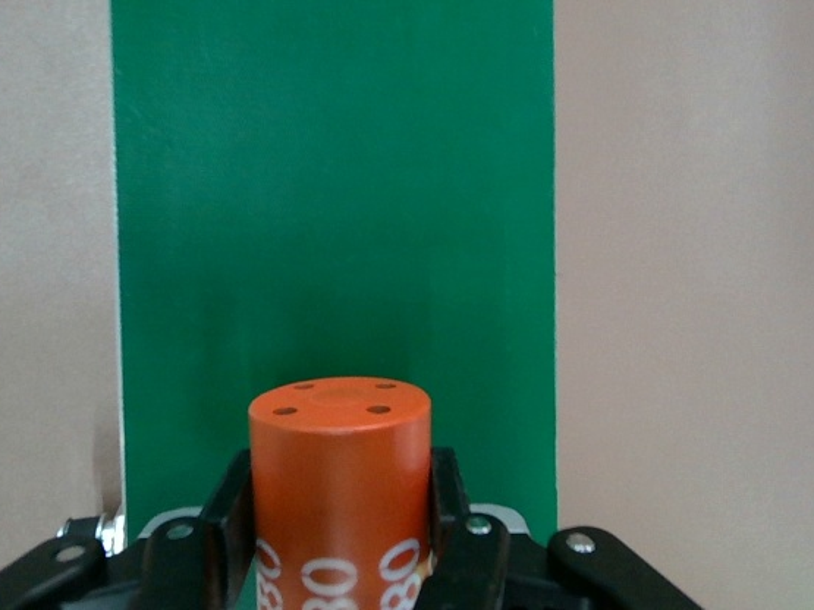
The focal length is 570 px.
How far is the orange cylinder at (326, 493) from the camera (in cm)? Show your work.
Physical span ≈ 4.0 cm
Edges: (254, 493), (427, 493)
Apparent span = 427 - 254 = 173 px
Distance from the camera = focal length × physical span / apparent span = 570 × 4.0 / 173 = 13.2 cm
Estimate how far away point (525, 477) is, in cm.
20.6
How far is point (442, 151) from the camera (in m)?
0.20
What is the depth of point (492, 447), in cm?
20.3
